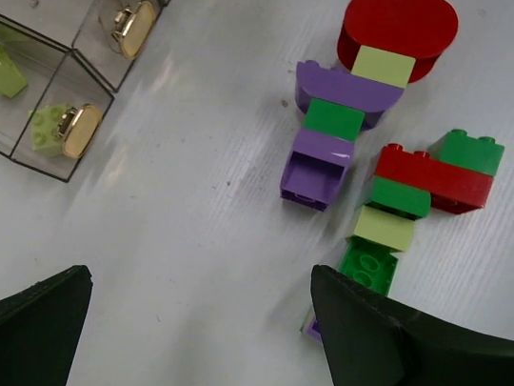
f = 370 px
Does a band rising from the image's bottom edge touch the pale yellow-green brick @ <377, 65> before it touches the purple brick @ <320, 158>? no
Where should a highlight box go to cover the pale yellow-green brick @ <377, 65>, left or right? right
